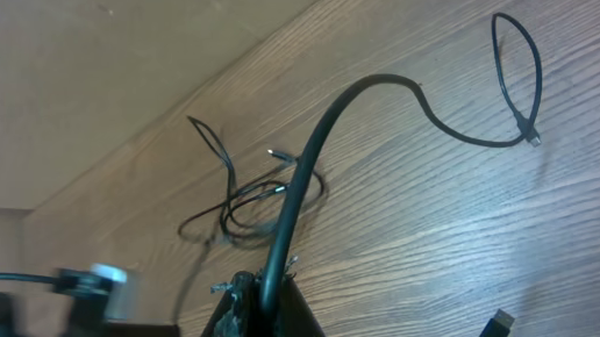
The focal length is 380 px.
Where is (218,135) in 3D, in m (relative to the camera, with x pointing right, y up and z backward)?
(-0.145, 0.058, -0.653)

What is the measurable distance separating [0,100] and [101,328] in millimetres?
484

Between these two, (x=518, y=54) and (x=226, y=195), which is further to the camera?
(x=226, y=195)

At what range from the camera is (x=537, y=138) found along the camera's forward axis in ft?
1.354

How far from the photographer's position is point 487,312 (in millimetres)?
415

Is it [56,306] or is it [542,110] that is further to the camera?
[56,306]

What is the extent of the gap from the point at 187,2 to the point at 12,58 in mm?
267

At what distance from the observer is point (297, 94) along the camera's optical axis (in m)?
0.578

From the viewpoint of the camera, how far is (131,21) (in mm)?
511

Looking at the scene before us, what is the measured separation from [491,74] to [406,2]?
0.152m

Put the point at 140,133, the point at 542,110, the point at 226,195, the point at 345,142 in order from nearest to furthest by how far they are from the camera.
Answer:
the point at 542,110 → the point at 345,142 → the point at 226,195 → the point at 140,133

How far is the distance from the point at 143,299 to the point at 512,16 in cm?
72.5

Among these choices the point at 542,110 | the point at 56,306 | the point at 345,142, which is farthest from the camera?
the point at 56,306

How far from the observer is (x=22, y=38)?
0.479 metres

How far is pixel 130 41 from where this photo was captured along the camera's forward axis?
54.4cm

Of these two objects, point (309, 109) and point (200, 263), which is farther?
point (200, 263)

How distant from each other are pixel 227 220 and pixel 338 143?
22.7cm

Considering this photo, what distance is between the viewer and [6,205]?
0.914 metres

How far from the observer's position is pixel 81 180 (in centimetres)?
86.7

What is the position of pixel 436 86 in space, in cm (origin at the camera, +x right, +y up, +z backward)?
(16.7, 10.1, -47.2)

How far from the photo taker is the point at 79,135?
0.728 meters

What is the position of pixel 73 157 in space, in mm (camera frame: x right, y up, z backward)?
(-501, 24, -796)

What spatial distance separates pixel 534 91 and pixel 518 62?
38 mm
